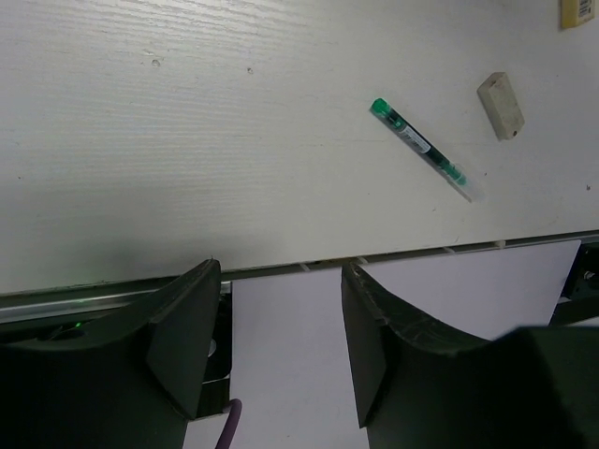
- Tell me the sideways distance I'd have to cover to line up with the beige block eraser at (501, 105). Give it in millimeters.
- right 171 millimeters
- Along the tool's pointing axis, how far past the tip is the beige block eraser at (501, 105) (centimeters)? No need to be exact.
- 18 centimeters
